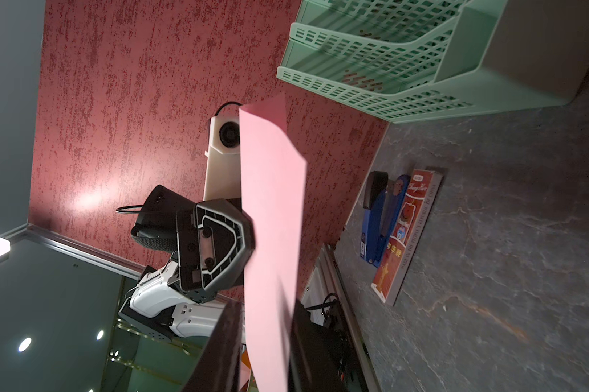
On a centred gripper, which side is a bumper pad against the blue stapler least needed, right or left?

left

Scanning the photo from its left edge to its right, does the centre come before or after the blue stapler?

before

